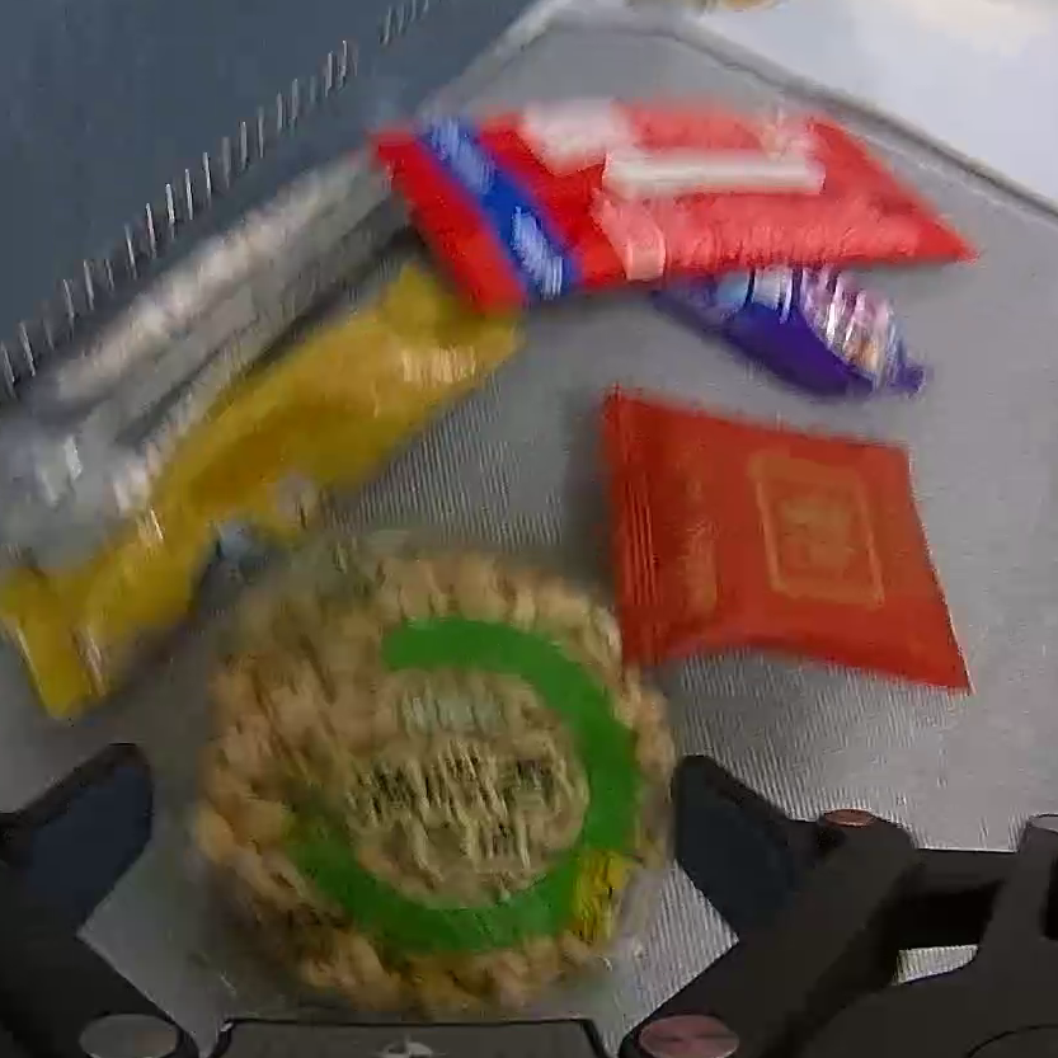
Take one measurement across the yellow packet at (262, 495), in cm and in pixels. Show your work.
Real span: about 2.9 cm
Edge pixels: (202, 423), (296, 536)
Apparent span = sqrt((296 - 202)^2 + (536 - 423)^2) = 147 px
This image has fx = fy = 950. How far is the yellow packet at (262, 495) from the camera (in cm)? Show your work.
Distance from the camera = focal length * real span / apparent span = 950 * 2.9 / 147 = 18.7 cm
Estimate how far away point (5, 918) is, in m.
0.071
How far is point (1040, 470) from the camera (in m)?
0.186
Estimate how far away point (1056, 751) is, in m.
0.162
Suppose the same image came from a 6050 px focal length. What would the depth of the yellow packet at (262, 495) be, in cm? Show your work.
Distance from the camera = focal length * real span / apparent span = 6050 * 2.9 / 147 = 119.4 cm
